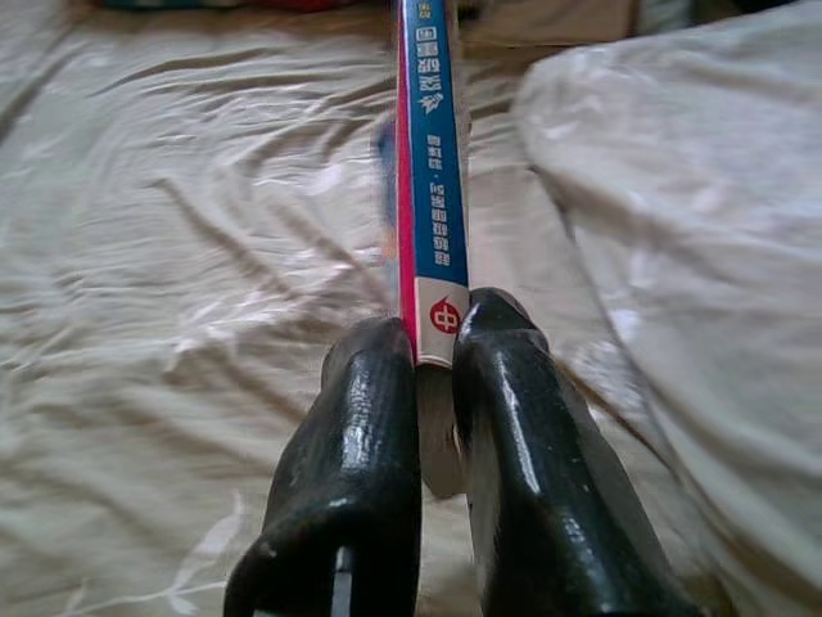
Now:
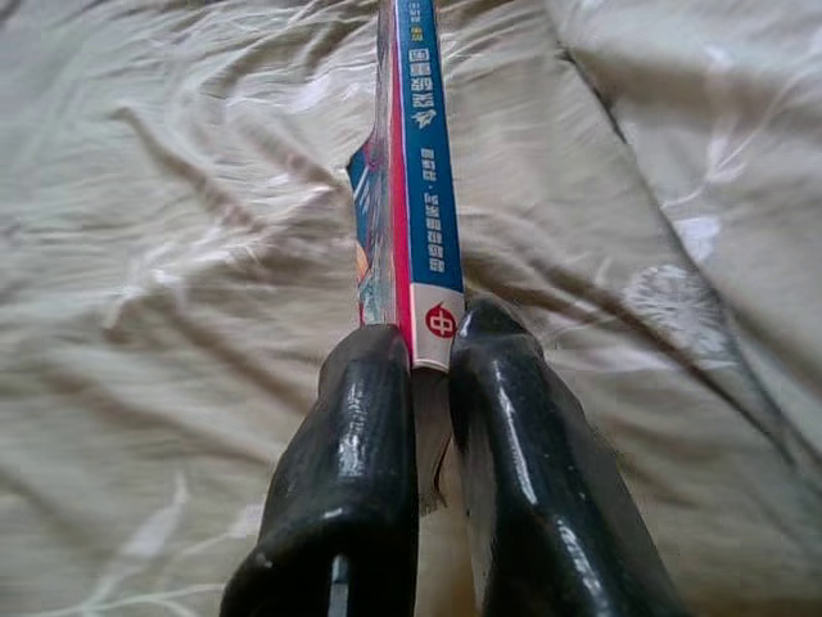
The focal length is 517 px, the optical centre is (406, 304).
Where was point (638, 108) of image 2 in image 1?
[585, 219]
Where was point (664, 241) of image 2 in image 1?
[601, 323]
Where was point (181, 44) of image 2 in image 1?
[210, 123]
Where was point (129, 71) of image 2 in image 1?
[163, 144]
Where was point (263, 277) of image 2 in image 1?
[298, 336]
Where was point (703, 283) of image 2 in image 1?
[627, 357]
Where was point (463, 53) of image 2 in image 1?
hidden
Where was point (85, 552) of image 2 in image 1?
[163, 550]
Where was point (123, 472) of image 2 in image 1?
[190, 489]
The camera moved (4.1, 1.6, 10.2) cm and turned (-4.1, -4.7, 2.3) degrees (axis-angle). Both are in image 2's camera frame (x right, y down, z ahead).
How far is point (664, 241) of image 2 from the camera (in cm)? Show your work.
Same point in image 1: (601, 323)
Lens distortion: small
Without the rotation = (601, 323) rotated by (4.1, 4.7, -2.3) degrees = (651, 277)
Parallax in y = 277 − 241 = 36 px
Pixels from centre = 277 − 304 = -27 px
Depth = (focal length × move down − pixels from centre × move ahead) ÷ parallax = (517 × 1.6 − (-27) × 10.2) ÷ 36 = (827.2 − (-275.4)) ÷ 36 = 1102.6 ÷ 36 = 30.6 cm
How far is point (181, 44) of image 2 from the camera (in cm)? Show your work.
Same point in image 1: (210, 123)
Lens distortion: small
Without the rotation = (210, 123) rotated by (4.1, 4.7, -2.3) degrees = (245, 93)
Parallax in x = 245 − 181 = 64 px
Pixels from centre = 245 − 406 = -161 px
Depth = (focal length × move right − pixels from centre × move ahead) ÷ parallax = (517 × 4.1 − (-161) × 10.2) ÷ 64 = (2119.7 − (-1642.2)) ÷ 64 = 3761.9 ÷ 64 = 58.8 cm
